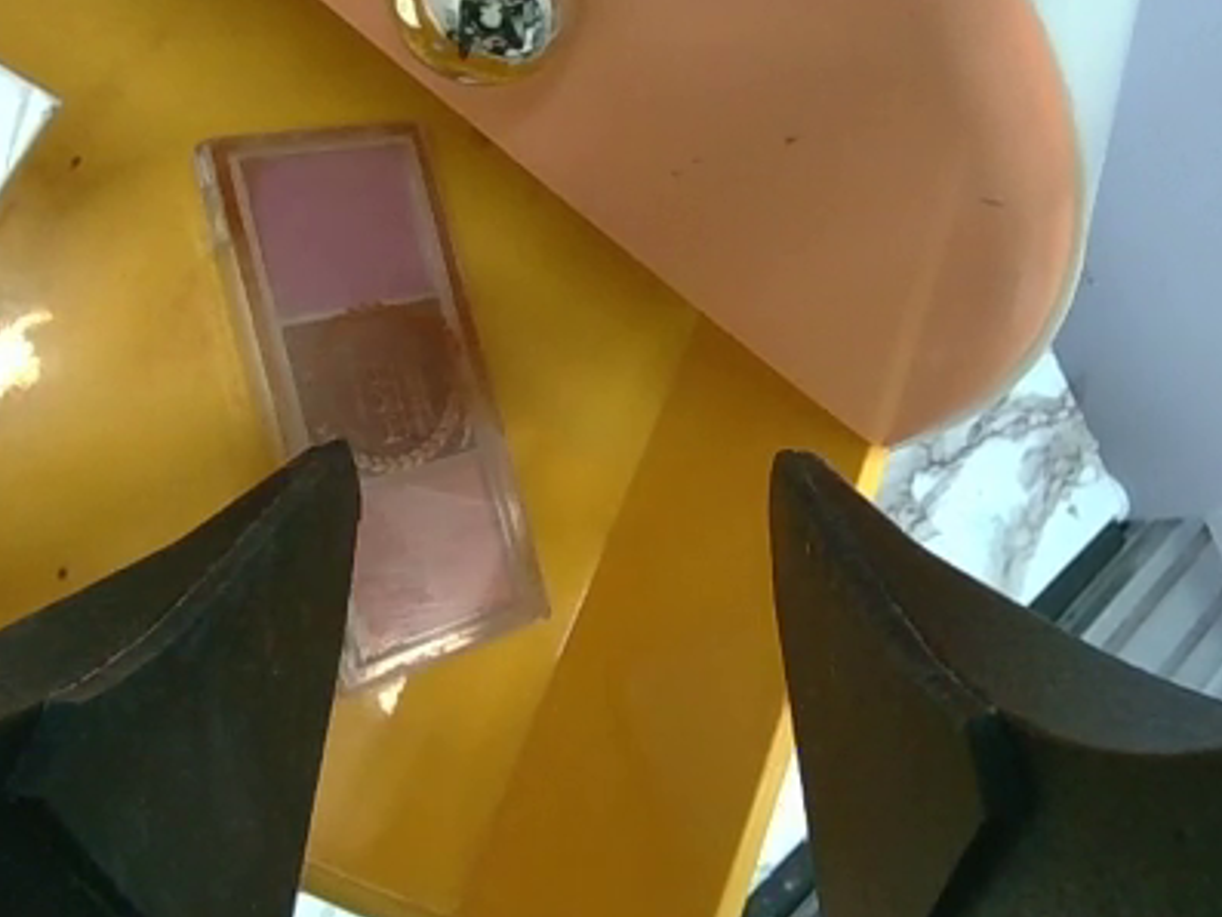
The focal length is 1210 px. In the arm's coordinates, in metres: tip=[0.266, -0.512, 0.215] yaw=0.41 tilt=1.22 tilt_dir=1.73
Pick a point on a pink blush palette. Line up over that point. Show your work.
Pink blush palette: pixel (355, 327)
Going straight down, the gripper lands at: (289, 539)
Error right in the image ~ 0.008 m
Error up in the image ~ 0.040 m
Image right, in the arm's axes = (cos(yaw), sin(yaw)) = (cos(0.41), sin(0.41)) = (0.917, 0.399)
Image up, in the arm's axes = (-sin(yaw), cos(yaw)) = (-0.399, 0.917)
Move = error right * image right + error up * image up = 0.008 * (0.917, 0.399) + 0.040 * (-0.399, 0.917) = (-0.009, 0.040) m
Goal = tip + move = (0.266, -0.512) + (-0.009, 0.040) = (0.257, -0.472) m
Distance to move = sqrt((-0.009)**2 + 0.040**2) = 0.041 m
Lined up already (within 0.02 m)? 0.041 >= 0.02, so no
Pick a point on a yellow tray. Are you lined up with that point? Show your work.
Yellow tray: pixel (549, 804)
Going straight down, the gripper lands at: (289, 539)
Error right in the image ~ 0.050 m
Error up in the image ~ -0.049 m
Image right, in the arm's axes = (cos(yaw), sin(yaw)) = (cos(0.41), sin(0.41)) = (0.917, 0.399)
Image up, in the arm's axes = (-sin(yaw), cos(yaw)) = (-0.399, 0.917)
Move = error right * image right + error up * image up = 0.050 * (0.917, 0.399) + (-0.049) * (-0.399, 0.917) = (0.065, -0.025) m
Goal = tip + move = (0.266, -0.512) + (0.065, -0.025) = (0.331, -0.537) m
Distance to move = sqrt(0.065**2 + (-0.025)**2) = 0.070 m
Lined up (within 0.02 m)? 0.070 >= 0.02, so no
